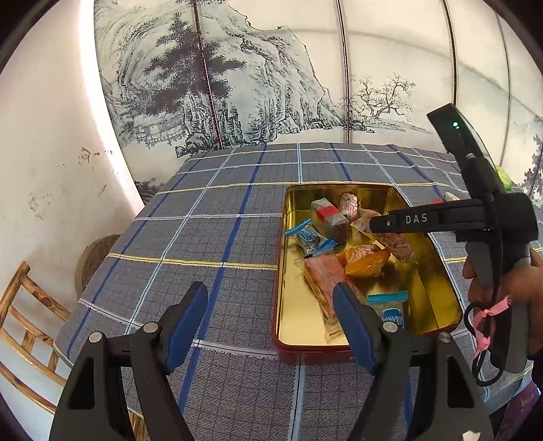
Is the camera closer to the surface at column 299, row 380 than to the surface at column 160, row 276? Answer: Yes.
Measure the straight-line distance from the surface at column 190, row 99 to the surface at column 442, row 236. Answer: 847 mm.
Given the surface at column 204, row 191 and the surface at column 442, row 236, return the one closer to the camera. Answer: The surface at column 442, row 236.
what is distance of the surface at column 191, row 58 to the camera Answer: 514 mm.
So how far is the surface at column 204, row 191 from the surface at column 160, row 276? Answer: 237 mm.
